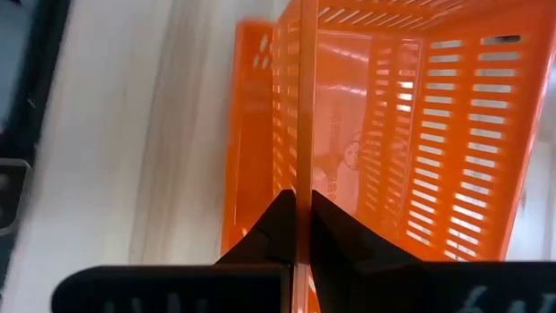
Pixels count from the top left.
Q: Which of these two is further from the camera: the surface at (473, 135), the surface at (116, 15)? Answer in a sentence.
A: It's the surface at (116, 15).
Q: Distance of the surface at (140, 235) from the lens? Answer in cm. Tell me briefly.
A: Estimated at 21.1 centimetres.
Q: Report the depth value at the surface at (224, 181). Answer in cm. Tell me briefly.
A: 22.8 centimetres.
